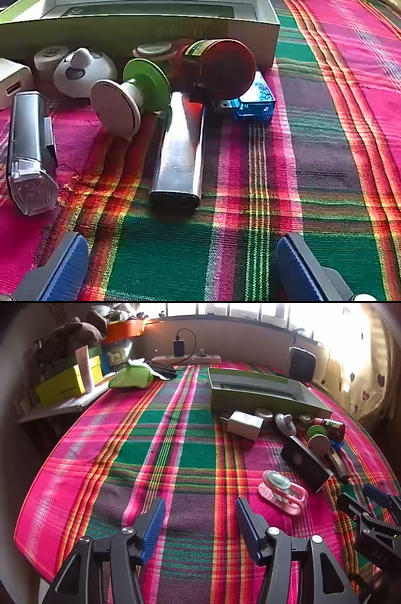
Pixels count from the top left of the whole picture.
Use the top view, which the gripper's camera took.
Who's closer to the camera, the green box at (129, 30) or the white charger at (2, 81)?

the white charger

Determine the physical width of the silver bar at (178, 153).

2.0 centimeters

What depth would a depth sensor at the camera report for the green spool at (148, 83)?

17.0 centimeters

